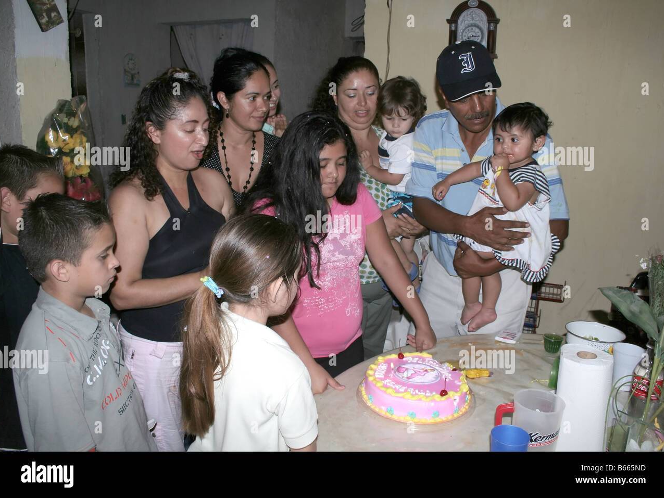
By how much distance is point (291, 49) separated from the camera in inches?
232

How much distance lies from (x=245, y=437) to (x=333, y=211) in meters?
1.00

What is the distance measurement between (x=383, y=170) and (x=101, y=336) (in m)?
1.67

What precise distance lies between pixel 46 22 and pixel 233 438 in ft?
8.15

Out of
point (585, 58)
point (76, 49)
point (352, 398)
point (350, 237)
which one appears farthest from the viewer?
point (76, 49)

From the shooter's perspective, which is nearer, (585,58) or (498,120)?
(498,120)

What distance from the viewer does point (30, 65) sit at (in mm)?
2616

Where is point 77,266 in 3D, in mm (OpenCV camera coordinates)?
(-815, 58, 1595)

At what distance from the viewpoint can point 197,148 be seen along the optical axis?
188 centimetres

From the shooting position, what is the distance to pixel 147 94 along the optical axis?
1.88 meters

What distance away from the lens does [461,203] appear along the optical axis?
8.21ft

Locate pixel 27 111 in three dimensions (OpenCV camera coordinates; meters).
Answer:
(-1.60, -0.72, 2.62)

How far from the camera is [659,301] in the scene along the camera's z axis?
1.30 m

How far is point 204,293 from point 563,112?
3221 mm

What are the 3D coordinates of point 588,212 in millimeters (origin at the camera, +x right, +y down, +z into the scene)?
(1912, -274, 3708)

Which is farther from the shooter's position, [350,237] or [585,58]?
[585,58]

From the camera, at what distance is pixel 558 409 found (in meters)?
1.29

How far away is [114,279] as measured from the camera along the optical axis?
1.76 m

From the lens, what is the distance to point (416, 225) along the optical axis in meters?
2.72

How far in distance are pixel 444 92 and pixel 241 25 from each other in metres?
4.69

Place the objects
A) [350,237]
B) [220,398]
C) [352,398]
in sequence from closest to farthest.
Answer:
[220,398] → [352,398] → [350,237]

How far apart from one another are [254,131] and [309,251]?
0.91 m

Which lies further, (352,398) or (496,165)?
(496,165)
